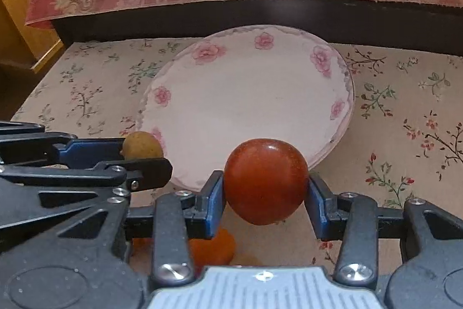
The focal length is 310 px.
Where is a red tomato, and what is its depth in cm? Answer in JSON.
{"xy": [266, 179], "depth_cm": 12.3}
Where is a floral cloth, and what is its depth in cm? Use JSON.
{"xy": [428, 134], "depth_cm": 22.8}
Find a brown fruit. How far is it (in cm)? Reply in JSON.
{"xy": [143, 146], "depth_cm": 18.0}
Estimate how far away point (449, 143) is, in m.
0.217
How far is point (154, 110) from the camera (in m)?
0.270
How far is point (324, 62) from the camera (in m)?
0.270
